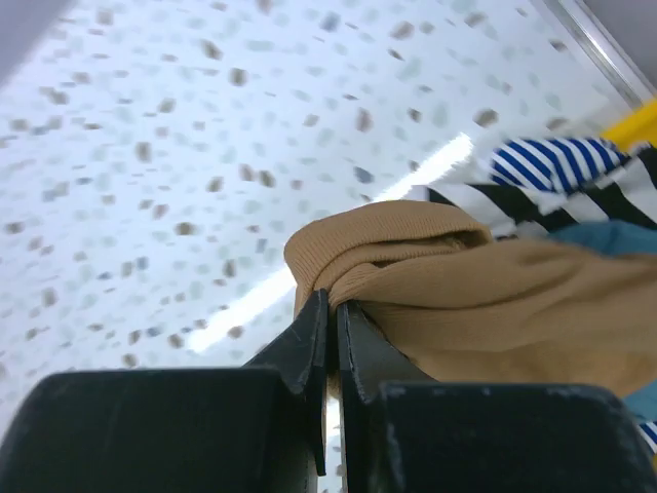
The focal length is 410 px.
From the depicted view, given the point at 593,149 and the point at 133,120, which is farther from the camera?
the point at 133,120

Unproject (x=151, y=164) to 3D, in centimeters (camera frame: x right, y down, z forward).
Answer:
(-21.2, -10.1, 46.0)

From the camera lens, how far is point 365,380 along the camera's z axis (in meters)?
0.071

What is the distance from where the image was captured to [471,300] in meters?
0.164

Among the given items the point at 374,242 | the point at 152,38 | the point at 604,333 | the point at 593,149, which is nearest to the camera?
the point at 374,242

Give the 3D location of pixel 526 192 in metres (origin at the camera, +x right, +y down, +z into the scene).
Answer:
(0.138, -0.044, 0.292)

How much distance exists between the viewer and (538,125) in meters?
0.358

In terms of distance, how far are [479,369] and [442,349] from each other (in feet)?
0.131

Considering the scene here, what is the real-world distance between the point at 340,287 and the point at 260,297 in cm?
31.3

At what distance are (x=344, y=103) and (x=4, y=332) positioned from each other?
0.531 meters

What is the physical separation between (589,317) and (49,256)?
22.69 inches

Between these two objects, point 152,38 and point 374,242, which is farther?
point 152,38

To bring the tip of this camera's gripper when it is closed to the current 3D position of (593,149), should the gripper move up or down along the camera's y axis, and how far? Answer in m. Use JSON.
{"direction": "up", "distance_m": 0.092}

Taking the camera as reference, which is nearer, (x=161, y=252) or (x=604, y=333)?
(x=604, y=333)

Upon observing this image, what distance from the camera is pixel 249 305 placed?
0.438 metres

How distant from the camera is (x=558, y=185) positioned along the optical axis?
29.2cm

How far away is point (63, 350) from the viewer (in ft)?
1.662

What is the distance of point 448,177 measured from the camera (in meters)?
0.380

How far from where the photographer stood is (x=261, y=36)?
0.419 meters

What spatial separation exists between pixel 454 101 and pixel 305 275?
0.975 ft

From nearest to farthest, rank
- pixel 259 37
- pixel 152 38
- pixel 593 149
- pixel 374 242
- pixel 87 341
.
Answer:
1. pixel 374 242
2. pixel 593 149
3. pixel 259 37
4. pixel 152 38
5. pixel 87 341

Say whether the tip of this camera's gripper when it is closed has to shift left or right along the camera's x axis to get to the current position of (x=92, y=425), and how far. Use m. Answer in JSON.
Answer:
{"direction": "left", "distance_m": 0.017}

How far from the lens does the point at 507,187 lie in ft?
0.961

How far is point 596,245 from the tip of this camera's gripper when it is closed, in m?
0.220

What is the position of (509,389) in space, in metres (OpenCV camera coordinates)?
(0.014, 0.011, 0.033)

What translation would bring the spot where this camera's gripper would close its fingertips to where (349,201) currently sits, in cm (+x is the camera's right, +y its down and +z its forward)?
(1.4, -6.9, 25.5)

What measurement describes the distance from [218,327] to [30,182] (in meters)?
0.314
